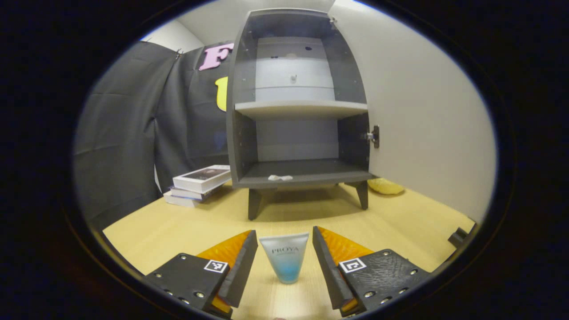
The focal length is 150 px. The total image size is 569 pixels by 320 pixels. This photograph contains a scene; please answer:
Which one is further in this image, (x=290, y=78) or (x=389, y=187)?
(x=290, y=78)

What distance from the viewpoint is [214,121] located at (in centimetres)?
82.8

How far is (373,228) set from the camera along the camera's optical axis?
29.4cm

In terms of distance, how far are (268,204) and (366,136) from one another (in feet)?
1.361

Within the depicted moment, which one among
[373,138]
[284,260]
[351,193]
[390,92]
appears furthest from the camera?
[351,193]

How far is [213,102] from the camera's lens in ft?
2.650

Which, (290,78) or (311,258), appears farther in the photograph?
(290,78)

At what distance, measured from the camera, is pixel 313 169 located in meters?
0.443

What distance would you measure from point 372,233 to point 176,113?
1305 mm

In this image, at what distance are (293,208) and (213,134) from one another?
734 millimetres

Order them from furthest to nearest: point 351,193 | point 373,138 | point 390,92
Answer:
point 351,193
point 373,138
point 390,92

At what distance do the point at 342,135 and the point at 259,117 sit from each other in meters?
0.341

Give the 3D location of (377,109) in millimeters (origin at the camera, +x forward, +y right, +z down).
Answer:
(274, 236, -146)

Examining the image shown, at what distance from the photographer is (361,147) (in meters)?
0.398

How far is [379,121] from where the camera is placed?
0.277 metres

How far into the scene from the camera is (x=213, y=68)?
774 millimetres

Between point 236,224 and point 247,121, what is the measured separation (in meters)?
0.387

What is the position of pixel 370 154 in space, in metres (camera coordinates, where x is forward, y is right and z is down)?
(0.336, 0.241, -0.022)

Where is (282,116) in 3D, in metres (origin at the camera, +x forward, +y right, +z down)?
(0.475, 0.000, -0.177)

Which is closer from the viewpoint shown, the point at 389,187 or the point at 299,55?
the point at 389,187

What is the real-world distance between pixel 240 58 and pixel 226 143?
2.067ft

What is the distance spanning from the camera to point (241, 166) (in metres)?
0.390

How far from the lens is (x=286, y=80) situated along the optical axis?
56.9 cm
